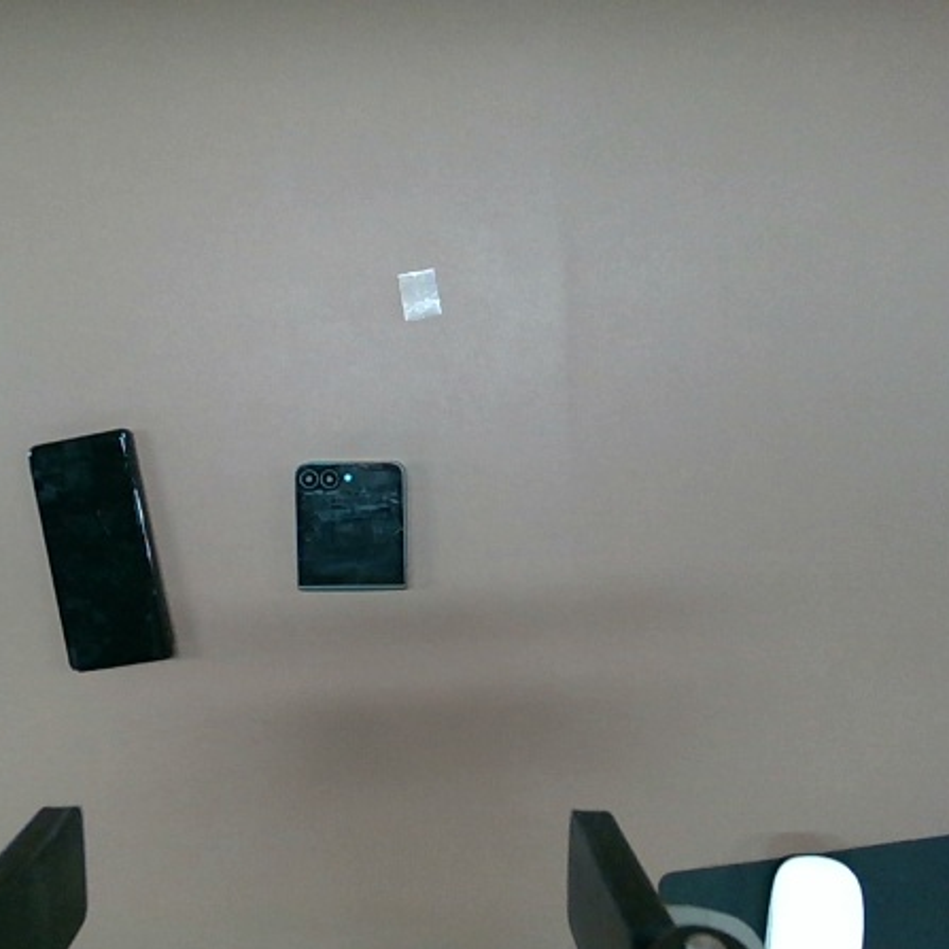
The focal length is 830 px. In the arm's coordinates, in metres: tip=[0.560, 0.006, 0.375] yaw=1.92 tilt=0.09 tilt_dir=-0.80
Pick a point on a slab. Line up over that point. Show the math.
Slab: at (102, 548)
Spot straight below the gripper: (414, 539)
Offset right in the picture ≈ -0.210 m
Offset up in the picture ≈ -0.003 m
Picture right, in the arm's axes = (cos(yaw), sin(yaw)) = (cos(1.92), sin(1.92)) = (-0.342, 0.940)
Picture up, in the arm's axes = (-sin(yaw), cos(yaw)) = (-0.940, -0.342)
Move = offset right * picture right + offset up * picture up = -0.210 * (-0.342, 0.940) + (-0.003) * (-0.940, -0.342) = (0.075, -0.196) m
New position = tip + move = (0.560, 0.006) + (0.075, -0.196) = (0.635, -0.190) m
Distance to move = sqrt(0.075^2 + (-0.196)^2) = 0.210 m
Lined up to begin with (within 0.02 m)? 0.210 >= 0.02, so no
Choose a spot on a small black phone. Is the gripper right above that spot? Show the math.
Small black phone: at (353, 523)
Spot straight below the gripper: (414, 539)
Offset right in the picture ≈ -0.040 m
Offset up in the picture ≈ 0.011 m
Picture right, in the arm's axes = (cos(yaw), sin(yaw)) = (cos(1.92), sin(1.92)) = (-0.342, 0.940)
Picture up, in the arm's axes = (-sin(yaw), cos(yaw)) = (-0.940, -0.342)
Move = offset right * picture right + offset up * picture up = -0.040 * (-0.342, 0.940) + 0.011 * (-0.940, -0.342) = (0.003, -0.041) m
New position = tip + move = (0.560, 0.006) + (0.003, -0.041) = (0.563, -0.035) m
Distance to move = sqrt(0.003^2 + (-0.041)^2) = 0.041 m
Lined up (within 0.02 m)? 0.041 >= 0.02, so no
